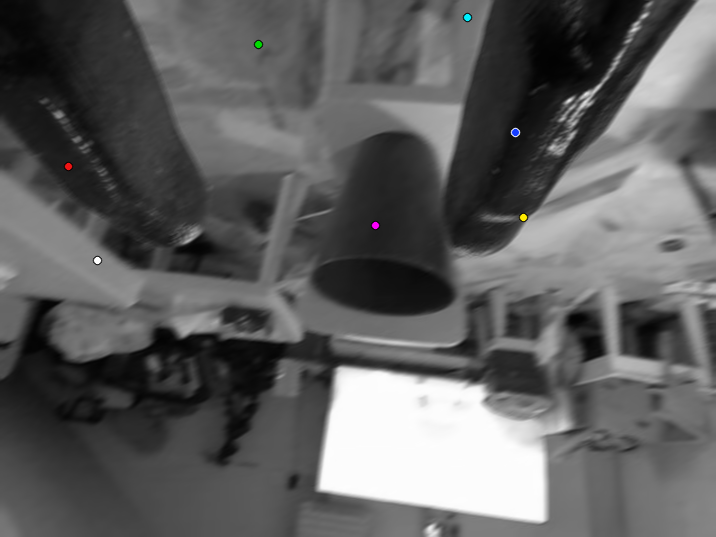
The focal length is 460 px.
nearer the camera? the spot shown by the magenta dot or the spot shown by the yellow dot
The spot shown by the yellow dot is in front.
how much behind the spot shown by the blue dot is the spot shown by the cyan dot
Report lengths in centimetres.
Close to 82.7 cm.
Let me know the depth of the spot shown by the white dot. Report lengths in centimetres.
About 54.9 cm.
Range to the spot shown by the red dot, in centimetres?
Somewhere near 6.7 cm.
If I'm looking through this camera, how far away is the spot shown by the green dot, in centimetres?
It's 107.8 cm away.
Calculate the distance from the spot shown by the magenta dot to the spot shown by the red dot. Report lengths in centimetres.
My estimate is 75.3 cm.
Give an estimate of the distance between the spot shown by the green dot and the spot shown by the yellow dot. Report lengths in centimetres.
Looks like 116.5 cm.
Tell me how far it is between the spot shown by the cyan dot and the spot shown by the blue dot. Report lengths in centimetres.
Just about 97.9 cm.
